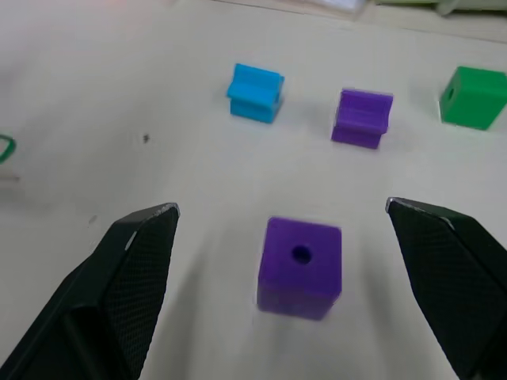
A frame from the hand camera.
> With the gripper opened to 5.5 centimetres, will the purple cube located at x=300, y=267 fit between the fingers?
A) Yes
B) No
A) Yes
